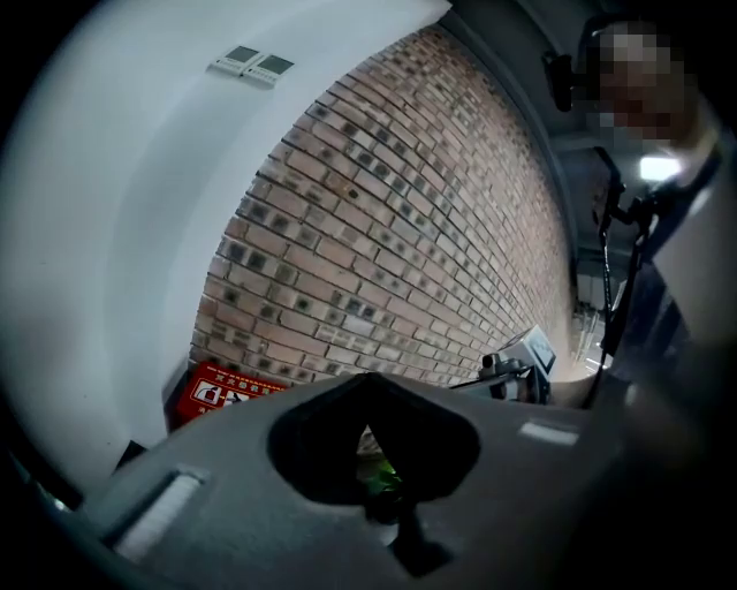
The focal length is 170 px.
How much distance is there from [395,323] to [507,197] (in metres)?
0.931

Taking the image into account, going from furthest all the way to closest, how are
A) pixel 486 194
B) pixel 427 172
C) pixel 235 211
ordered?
pixel 486 194 → pixel 427 172 → pixel 235 211

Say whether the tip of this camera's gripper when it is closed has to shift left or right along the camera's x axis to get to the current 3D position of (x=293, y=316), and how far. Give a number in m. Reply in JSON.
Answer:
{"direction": "left", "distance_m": 0.235}

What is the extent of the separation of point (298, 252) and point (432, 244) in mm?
466

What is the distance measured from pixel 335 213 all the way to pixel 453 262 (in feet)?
1.640

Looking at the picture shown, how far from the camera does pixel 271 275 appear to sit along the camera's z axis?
444mm

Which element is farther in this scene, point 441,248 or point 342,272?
point 441,248

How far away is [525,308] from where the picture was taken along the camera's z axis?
1.080 metres

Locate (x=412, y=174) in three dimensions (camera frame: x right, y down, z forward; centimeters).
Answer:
(15.2, -40.0, 52.7)

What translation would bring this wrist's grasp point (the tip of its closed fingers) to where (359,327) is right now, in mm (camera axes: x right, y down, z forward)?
(-39, 77, 471)

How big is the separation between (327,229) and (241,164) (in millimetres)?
279

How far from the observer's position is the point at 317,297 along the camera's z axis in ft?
1.662

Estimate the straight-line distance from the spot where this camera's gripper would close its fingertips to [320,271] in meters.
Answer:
0.424

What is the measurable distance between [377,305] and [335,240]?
0.837ft

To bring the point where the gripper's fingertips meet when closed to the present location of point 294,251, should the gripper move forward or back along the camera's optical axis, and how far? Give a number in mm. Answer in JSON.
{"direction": "forward", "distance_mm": 344}

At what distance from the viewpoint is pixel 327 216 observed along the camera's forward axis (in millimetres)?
465

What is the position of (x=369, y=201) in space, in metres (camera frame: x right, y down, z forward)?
(0.000, -0.273, 0.498)

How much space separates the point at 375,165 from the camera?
0.477 metres

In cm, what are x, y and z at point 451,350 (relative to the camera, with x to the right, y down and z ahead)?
(42.1, 31.1, 80.4)

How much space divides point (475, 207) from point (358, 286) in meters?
0.630

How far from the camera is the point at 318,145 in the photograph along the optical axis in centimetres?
40.5

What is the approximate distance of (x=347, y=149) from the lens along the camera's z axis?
435mm

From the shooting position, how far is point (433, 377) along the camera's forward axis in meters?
0.799

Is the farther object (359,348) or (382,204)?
(359,348)

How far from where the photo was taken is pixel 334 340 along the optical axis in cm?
55.7

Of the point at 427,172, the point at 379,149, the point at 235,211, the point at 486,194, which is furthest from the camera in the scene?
the point at 486,194

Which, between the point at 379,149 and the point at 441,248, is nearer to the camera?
the point at 379,149
